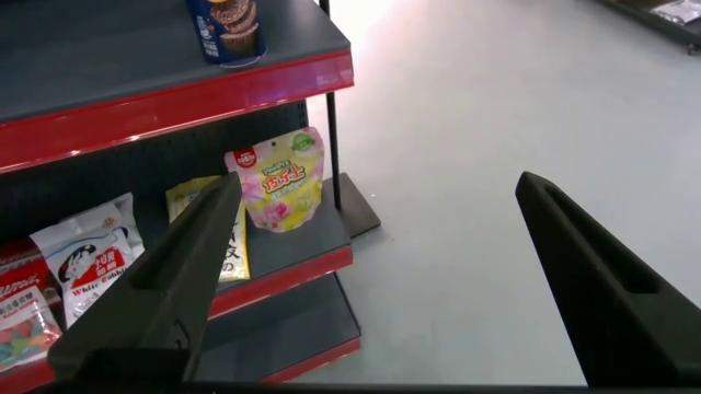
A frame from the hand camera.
Q1. The spot at pixel column 318, row 322 — depth? Measure in cm. Answer in JSON.
A1. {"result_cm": 102.1}

Q2. The spot at pixel column 448, row 44 closer than 90cm to the lens? Answer in JSON.
A2. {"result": false}

Q3. Depth to the spot at pixel column 311, row 26, please. Measure in cm. Answer in JSON.
A3. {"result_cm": 40.2}

Q4. Tell me the distance between the spot at pixel column 318, row 322 and the spot at pixel column 354, row 127. Measure in cm. Answer in JSON.
A4. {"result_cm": 91.0}

Q5. How far is the spot at pixel column 354, row 127 from where the picture was taken? Measure in cm. Answer in JSON.
A5. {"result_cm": 162.4}

Q6. Depth estimate for the spot at pixel column 262, row 298, please. Measure in cm. Answer in JSON.
A6. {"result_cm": 69.0}

